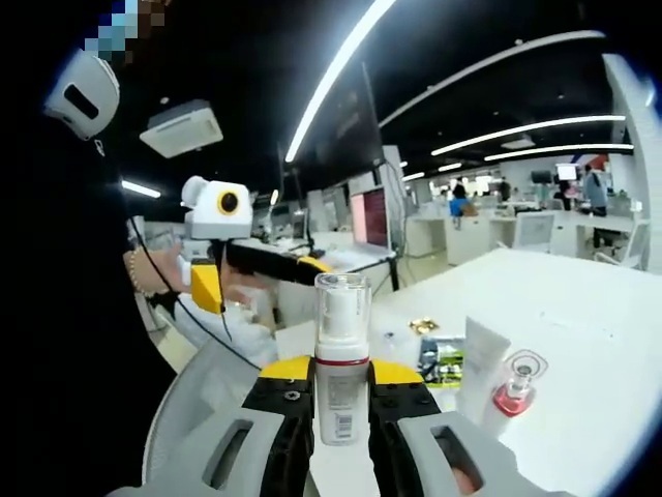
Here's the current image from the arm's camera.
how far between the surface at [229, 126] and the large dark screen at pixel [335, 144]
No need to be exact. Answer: 2.8 m
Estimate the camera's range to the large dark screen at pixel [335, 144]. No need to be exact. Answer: 0.8 m
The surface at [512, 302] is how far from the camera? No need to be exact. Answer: 0.5 m
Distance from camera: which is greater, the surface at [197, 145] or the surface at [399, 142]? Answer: the surface at [399, 142]
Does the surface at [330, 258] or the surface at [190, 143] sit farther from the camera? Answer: the surface at [190, 143]
